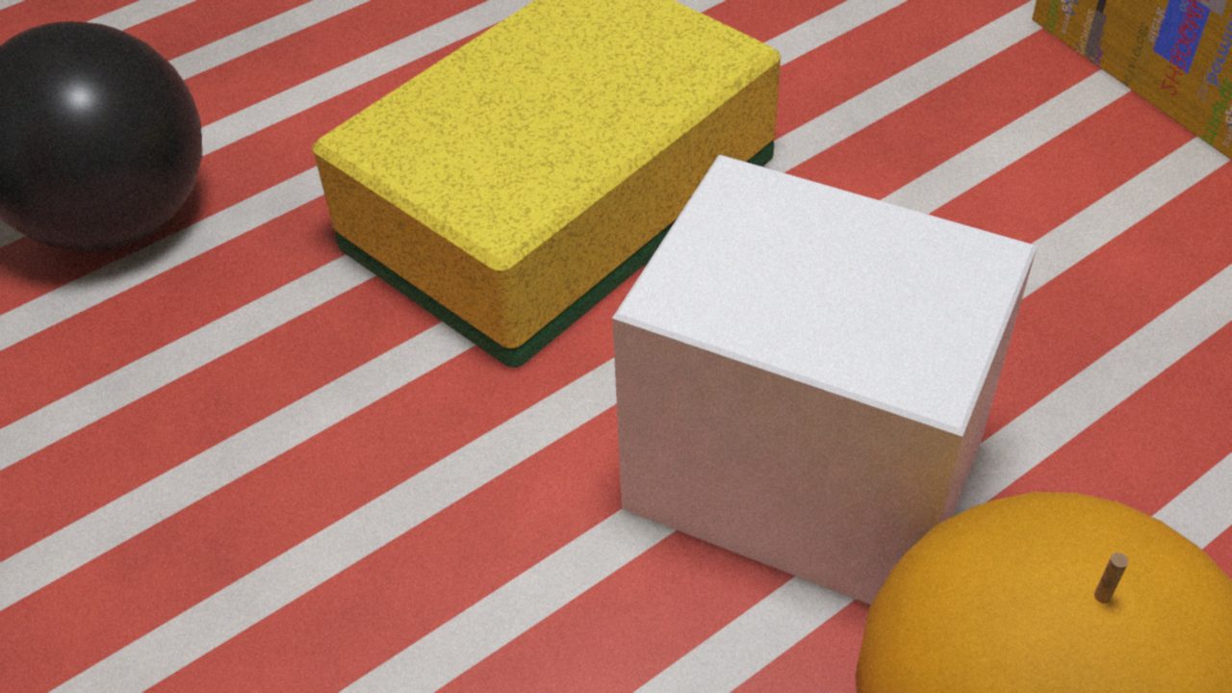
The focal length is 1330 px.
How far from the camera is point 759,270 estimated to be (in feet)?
0.809

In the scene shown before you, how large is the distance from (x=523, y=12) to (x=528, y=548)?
147 mm

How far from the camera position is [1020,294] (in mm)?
249

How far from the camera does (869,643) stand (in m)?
0.221

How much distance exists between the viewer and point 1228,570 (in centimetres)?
27.3

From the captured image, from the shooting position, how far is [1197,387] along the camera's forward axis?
305 mm

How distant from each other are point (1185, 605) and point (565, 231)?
0.153 metres

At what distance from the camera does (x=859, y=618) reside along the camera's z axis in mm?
268

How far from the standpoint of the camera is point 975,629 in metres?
0.202

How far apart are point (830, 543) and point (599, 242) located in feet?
0.309

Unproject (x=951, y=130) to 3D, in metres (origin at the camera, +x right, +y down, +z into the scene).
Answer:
(0.093, -0.060, 0.368)

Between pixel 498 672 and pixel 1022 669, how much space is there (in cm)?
10.8

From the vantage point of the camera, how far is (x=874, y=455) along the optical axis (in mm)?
235

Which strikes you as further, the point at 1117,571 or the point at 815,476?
the point at 815,476

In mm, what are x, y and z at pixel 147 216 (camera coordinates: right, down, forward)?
(-115, -32, 326)

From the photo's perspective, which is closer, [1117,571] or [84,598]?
[1117,571]

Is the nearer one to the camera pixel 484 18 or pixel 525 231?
pixel 525 231
